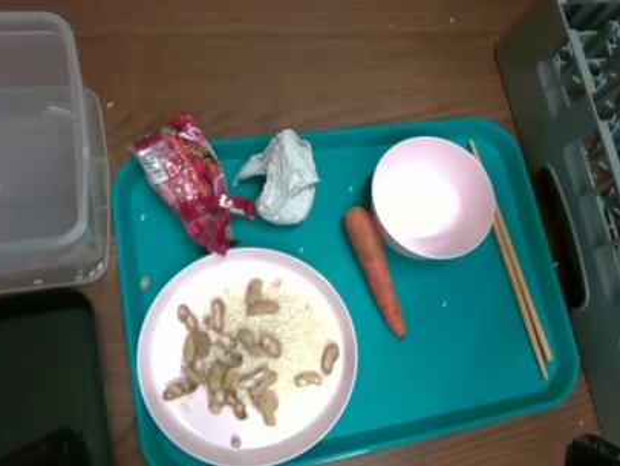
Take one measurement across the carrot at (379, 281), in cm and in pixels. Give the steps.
Physical span ~ 12.6 cm
Opposite edges: (355, 208), (398, 337)
Apparent span = sqrt((398 - 355)**2 + (337 - 208)**2) = 136 px
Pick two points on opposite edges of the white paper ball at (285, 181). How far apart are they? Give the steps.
Physical span ~ 6.9 cm
Opposite edges: (255, 208), (313, 157)
Apparent span = sqrt((313 - 255)**2 + (208 - 157)**2) = 77 px
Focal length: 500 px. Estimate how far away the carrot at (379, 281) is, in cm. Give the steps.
Distance = focal length * physical span / apparent span = 500 * 12.6 / 136 = 46.3 cm
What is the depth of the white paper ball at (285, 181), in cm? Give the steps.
Distance = focal length * physical span / apparent span = 500 * 6.9 / 77 = 44.8 cm
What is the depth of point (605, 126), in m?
0.448
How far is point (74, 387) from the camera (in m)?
0.413
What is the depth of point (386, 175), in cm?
46.9
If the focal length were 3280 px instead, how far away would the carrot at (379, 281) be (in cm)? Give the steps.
Distance = focal length * physical span / apparent span = 3280 * 12.6 / 136 = 303.9 cm
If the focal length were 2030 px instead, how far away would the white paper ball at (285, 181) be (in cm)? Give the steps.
Distance = focal length * physical span / apparent span = 2030 * 6.9 / 77 = 181.9 cm
